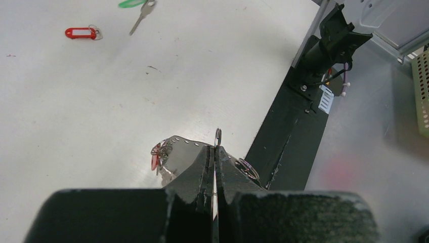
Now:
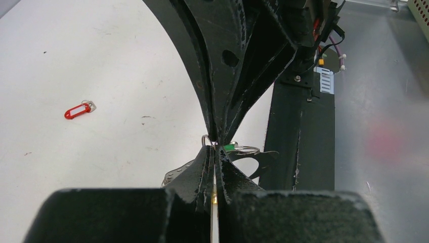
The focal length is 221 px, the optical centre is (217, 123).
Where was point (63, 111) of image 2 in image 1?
[65, 27]
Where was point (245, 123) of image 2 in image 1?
[244, 110]
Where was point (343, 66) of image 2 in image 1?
[344, 93]
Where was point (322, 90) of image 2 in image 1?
[320, 107]
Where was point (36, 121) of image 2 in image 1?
[30, 25]
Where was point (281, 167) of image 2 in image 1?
[263, 162]
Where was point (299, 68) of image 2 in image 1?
[308, 79]
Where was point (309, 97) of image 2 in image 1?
[308, 109]
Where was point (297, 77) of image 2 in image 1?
[304, 87]
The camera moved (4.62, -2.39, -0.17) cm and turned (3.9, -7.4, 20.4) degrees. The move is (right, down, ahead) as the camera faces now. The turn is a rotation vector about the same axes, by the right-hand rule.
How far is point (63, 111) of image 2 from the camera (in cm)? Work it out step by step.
Match in image 1: (65, 27)
Lens distortion: small
Without the rotation = (65, 27) rotated by (-3.9, 7.4, -20.4) degrees = (87, 99)
Shift in x = 87 − 63 = 24 px
Pixels from centre = 87 − 217 = -130 px
Depth = (focal length × move right − pixels from centre × move ahead) ÷ shift = (221 × 4.62 − (-130) × (-0.17)) ÷ 24 = (1021.02 − 22.1) ÷ 24 = 998.92 ÷ 24 = 41.6 cm
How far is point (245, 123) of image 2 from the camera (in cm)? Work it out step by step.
Match in image 1: (244, 110)
Lens distortion: small
Without the rotation = (244, 110) rotated by (-3.9, 7.4, -20.4) degrees = (269, 111)
Shift in x = 269 − 245 = 24 px
Pixels from centre = 269 − 217 = 52 px
Depth = (focal length × move right − pixels from centre × move ahead) ÷ shift = (221 × 4.62 − 52 × (-0.17)) ÷ 24 = (1021.02 − (-8.84)) ÷ 24 = 1029.86 ÷ 24 = 42.9 cm
